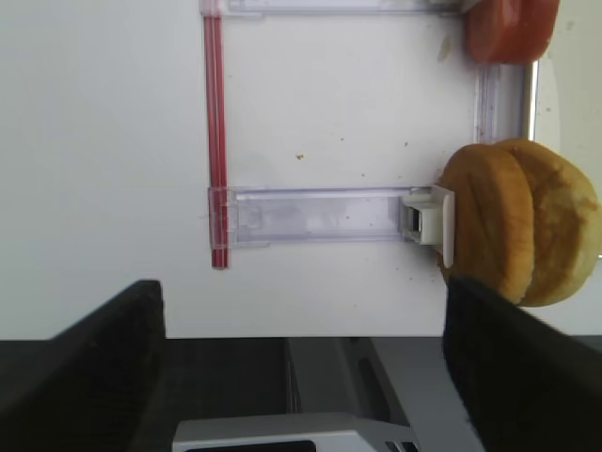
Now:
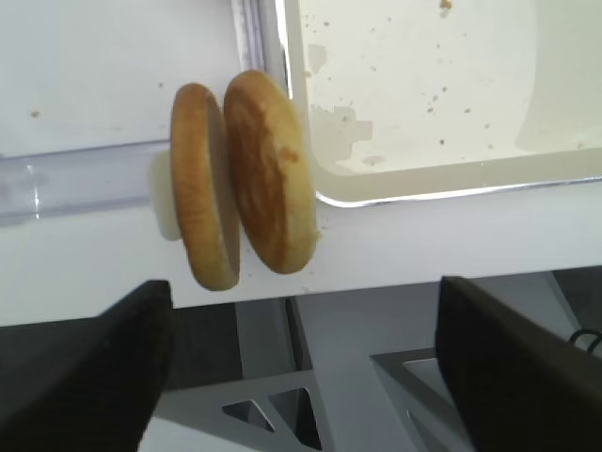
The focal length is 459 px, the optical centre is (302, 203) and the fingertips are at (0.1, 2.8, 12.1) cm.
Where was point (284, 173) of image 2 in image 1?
[583, 218]
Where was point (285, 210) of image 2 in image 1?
[577, 247]
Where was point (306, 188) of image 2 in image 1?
[599, 231]
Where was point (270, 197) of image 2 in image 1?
[547, 238]
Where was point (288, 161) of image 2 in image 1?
[588, 209]
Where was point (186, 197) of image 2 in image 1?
[516, 228]
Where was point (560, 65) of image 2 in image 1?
out of view
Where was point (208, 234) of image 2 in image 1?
[527, 260]
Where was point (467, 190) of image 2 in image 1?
out of view
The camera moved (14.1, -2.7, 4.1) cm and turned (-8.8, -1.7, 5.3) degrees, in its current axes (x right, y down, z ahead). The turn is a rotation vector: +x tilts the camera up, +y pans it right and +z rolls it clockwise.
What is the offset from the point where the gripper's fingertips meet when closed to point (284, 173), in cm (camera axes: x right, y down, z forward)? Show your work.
Match in image 1: (583, 218)
Lens distortion: small
Without the rotation = (583, 218) rotated by (8.8, 1.7, -5.3) degrees = (602, 119)
Shift in x = 602 - 284 = 318 px
Pixels from centre = 602 - 302 = 300 px
Depth = (focal length · move right - pixels from centre · move ahead) / shift = (459 · 14.1 - 300 · 4.1) / 318 = (6471.9 - 1230) / 318 = 5241.9 / 318 = 16.5 cm
Right of the camera = (x - centre x) · depth / focal length = (284 - 302) · 16.5 / 459 = -0.6 cm
Down from the camera = (y - centre y) · depth / focal length = (173 - 203) · 16.5 / 459 = -1.1 cm
From the fingertips = (right, down, depth) - fingertips = (-0.6, -1.1, 16.5) - (0.1, 2.8, 12.1) = (-0.7, -3.9, 4.4) cm
Between the fingers? no
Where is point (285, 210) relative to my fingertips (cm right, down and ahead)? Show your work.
Match in image 1: (577, 247)
Lens distortion: small
Without the rotation = (577, 247) rotated by (8.8, 1.7, -5.3) degrees = (596, 150)
Shift in x = 596 - 285 = 311 px
Pixels from centre = 596 - 302 = 294 px
Depth = (focal length · move right - pixels from centre · move ahead) / shift = (459 · 14.1 - 294 · 4.1) / 311 = (6471.9 - 1205.4) / 311 = 5266.5 / 311 = 16.9 cm
Right of the camera = (x - centre x) · depth / focal length = (285 - 302) · 16.9 / 459 = -0.6 cm
Down from the camera = (y - centre y) · depth / focal length = (210 - 203) · 16.9 / 459 = 0.3 cm
From the fingertips = (right, down, depth) - fingertips = (-0.6, 0.3, 16.9) - (0.1, 2.8, 12.1) = (-0.7, -2.5, 4.8) cm
Between the fingers? no
